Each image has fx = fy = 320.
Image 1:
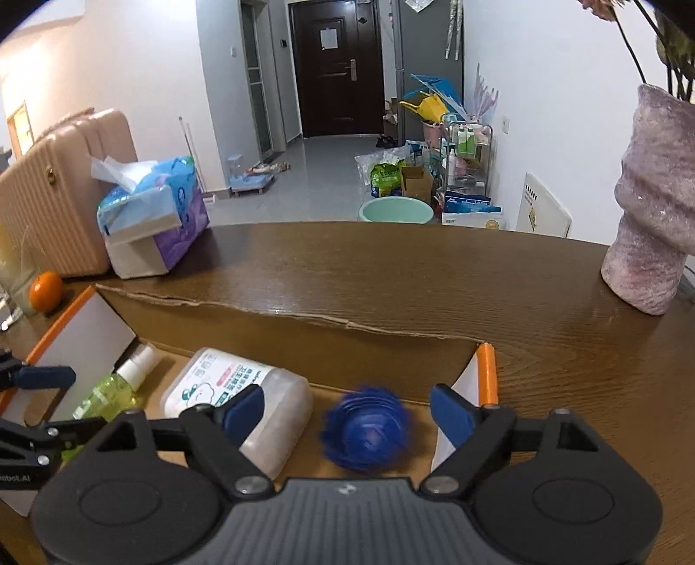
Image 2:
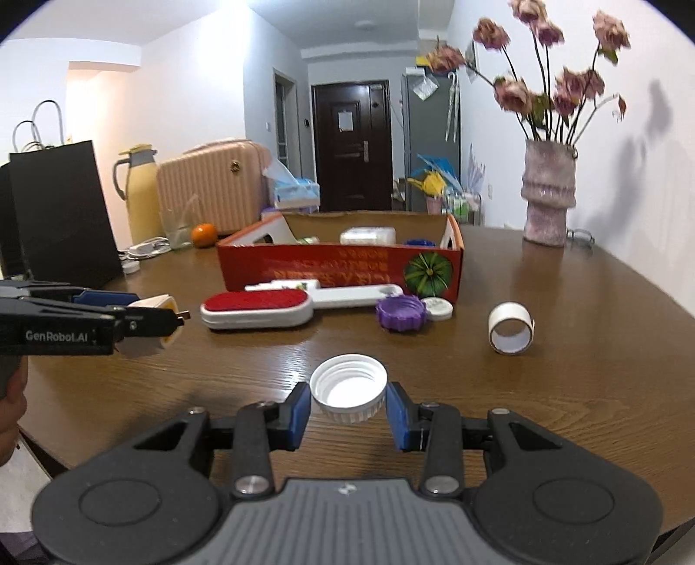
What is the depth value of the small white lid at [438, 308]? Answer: Around 35.1 cm
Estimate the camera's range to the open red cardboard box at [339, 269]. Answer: Around 39.1 cm
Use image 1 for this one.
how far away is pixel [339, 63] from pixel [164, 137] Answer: Around 254.1 cm
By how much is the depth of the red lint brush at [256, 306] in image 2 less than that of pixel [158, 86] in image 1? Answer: 144.0 cm
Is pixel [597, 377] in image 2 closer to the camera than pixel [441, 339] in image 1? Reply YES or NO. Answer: NO
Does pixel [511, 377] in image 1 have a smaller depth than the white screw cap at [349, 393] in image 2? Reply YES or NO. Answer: NO
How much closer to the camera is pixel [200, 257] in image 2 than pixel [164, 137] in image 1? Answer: 148.0 cm
